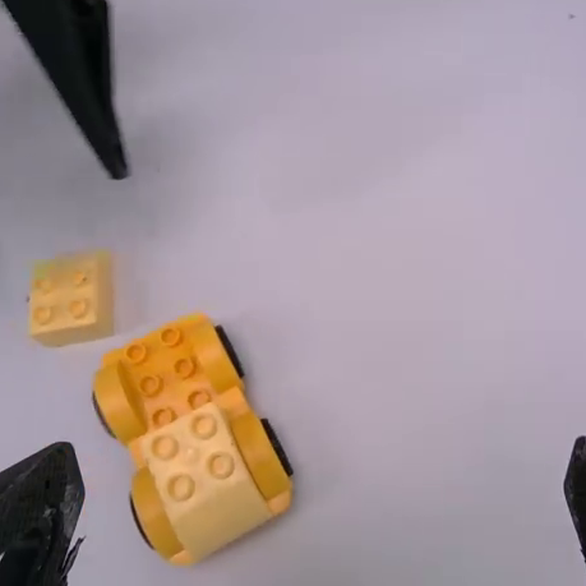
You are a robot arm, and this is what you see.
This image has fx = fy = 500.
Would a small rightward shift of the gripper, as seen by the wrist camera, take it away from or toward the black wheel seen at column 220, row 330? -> Away from
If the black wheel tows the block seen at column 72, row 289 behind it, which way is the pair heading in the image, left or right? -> Right
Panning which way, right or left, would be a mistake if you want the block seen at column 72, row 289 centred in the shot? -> Right
